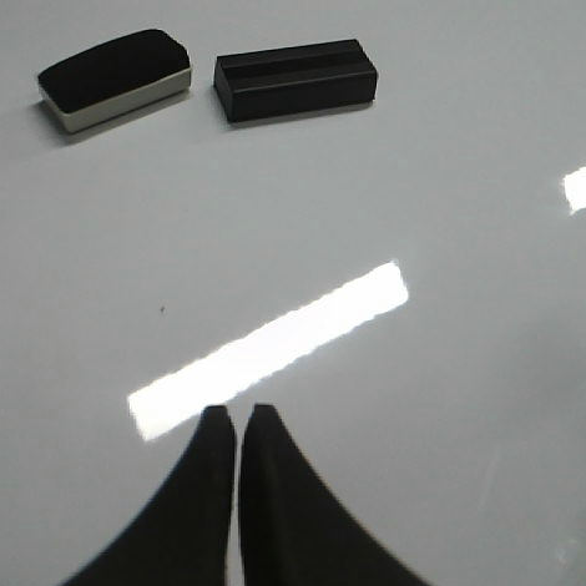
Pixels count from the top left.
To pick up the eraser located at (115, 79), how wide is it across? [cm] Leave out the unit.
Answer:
5.9
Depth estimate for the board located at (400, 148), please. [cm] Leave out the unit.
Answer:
47.8
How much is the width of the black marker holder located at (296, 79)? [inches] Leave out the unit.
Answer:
2.1
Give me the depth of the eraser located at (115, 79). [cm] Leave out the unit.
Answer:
47.4
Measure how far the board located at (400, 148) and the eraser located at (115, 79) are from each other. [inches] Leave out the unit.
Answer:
8.9
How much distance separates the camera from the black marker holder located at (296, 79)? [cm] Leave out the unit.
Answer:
48.1
